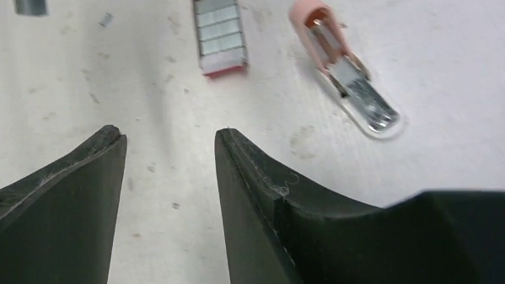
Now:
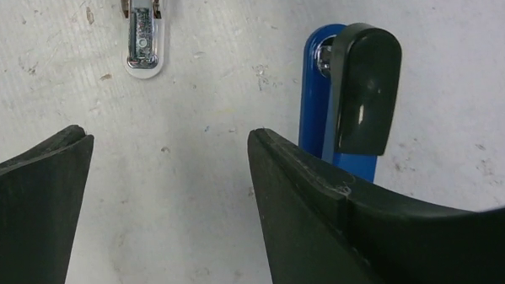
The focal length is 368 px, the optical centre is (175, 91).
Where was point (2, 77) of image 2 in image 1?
hidden
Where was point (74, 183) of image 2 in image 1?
on the gripper
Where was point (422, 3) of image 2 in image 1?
hidden
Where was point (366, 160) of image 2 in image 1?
out of view
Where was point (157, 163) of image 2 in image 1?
out of view
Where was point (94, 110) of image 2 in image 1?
[123, 261]
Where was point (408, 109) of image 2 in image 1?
out of view
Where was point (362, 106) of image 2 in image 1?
out of view
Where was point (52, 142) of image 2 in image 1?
on the gripper
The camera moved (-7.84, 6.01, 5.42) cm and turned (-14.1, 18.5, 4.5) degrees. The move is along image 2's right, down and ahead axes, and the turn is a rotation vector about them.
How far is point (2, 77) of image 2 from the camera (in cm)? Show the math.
Same point in image 1: hidden, so can't triangulate
Depth: about 25.0 cm
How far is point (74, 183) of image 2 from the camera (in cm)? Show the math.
Same point in image 1: it moves with the camera, so can't triangulate
Depth: about 12.7 cm
